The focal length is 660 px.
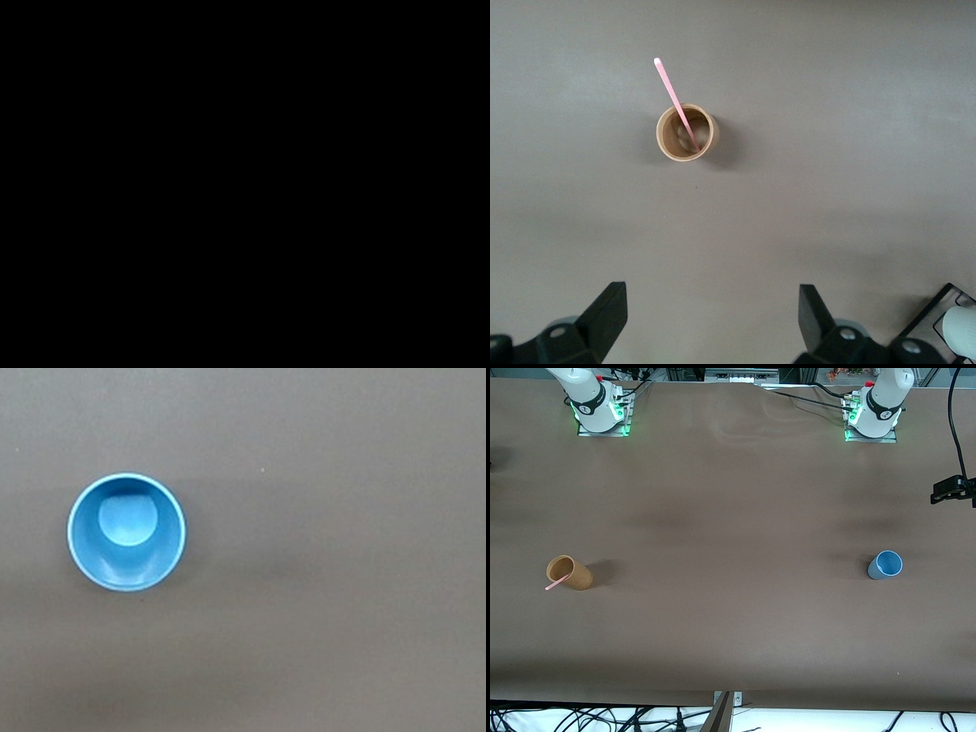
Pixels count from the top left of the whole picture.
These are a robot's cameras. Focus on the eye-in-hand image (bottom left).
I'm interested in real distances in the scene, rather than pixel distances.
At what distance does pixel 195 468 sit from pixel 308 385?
10.9cm

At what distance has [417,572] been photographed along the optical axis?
582mm

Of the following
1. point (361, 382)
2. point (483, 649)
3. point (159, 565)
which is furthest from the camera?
point (483, 649)

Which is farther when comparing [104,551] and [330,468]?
[330,468]

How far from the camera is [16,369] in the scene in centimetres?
50.0

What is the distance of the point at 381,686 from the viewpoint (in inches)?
23.41

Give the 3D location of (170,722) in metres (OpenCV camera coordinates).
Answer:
(-0.064, 0.153, 0.566)

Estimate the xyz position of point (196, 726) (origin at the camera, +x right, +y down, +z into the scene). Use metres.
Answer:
(-0.041, 0.157, 0.571)

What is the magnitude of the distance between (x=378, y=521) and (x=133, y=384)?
228 mm

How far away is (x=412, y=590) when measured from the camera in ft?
1.917

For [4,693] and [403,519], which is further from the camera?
[403,519]

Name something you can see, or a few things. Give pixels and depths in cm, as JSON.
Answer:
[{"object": "blue cup", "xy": [127, 534], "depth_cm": 52.9}]

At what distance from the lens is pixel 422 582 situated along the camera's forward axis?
585 millimetres

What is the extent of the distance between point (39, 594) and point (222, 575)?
0.153m

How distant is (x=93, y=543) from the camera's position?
514mm

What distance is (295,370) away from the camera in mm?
537

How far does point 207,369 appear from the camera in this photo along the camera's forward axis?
52.5 centimetres

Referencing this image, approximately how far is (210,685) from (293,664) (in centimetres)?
7.5
